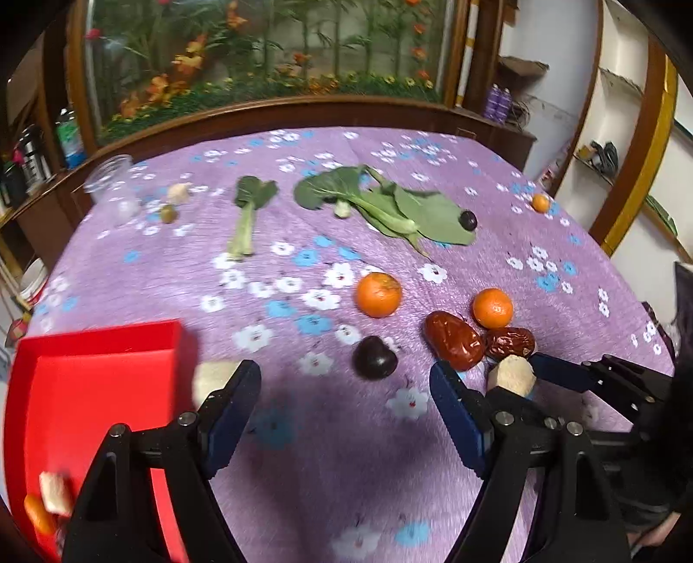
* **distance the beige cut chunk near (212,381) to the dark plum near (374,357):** 3.7 inches
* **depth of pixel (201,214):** 10.8 inches
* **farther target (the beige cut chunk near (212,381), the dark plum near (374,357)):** The dark plum
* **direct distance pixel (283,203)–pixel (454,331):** 9.0 inches
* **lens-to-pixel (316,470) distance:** 4.9 inches
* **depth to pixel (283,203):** 11.4 inches
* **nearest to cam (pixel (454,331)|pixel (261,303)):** Pixel (454,331)
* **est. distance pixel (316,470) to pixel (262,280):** 5.9 inches
